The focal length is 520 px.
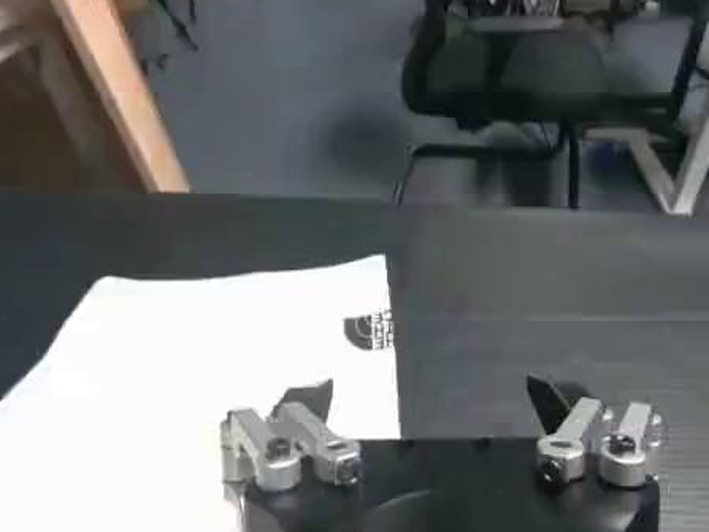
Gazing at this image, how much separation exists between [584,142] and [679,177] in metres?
0.529

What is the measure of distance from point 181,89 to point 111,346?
269.4cm

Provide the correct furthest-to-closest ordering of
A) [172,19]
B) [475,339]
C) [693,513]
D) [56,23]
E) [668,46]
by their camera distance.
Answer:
[172,19], [668,46], [56,23], [475,339], [693,513]

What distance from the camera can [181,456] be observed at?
0.243 m

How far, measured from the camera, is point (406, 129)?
221.9 cm

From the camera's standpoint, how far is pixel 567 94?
4.100 ft

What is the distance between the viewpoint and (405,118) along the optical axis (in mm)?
2293

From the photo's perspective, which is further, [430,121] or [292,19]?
[292,19]

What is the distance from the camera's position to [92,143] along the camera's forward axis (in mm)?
1118

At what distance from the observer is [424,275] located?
0.311m

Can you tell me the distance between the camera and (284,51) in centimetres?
302.3

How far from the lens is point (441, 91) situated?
1314 millimetres

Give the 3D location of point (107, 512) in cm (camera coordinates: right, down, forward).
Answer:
(-10.3, 10.3, 22.8)

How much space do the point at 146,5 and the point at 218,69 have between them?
1276mm

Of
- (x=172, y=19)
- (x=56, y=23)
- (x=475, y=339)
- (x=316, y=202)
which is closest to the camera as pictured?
(x=475, y=339)

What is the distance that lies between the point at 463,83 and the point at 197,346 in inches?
45.58

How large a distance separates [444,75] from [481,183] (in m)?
0.653

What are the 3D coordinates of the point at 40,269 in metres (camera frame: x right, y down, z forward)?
(-0.205, 0.002, 0.360)

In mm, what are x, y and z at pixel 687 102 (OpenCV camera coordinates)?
(1449, -711, 2094)

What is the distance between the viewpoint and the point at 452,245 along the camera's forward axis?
12.95 inches

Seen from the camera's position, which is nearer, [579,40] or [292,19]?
[579,40]

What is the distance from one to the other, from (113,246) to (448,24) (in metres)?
1.110

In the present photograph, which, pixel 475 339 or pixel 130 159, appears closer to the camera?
pixel 475 339
